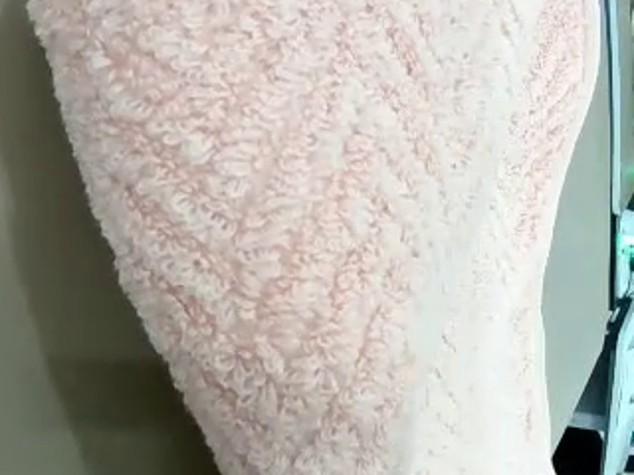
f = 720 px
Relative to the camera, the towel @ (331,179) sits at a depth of 10.3 centimetres.
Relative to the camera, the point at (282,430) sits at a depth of 10.8 centimetres.
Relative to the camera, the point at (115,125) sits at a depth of 9.5 centimetres.
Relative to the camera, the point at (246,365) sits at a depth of 10.5 centimetres.
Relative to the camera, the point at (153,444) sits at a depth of 15.6 centimetres.
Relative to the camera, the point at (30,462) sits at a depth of 12.6 centimetres.
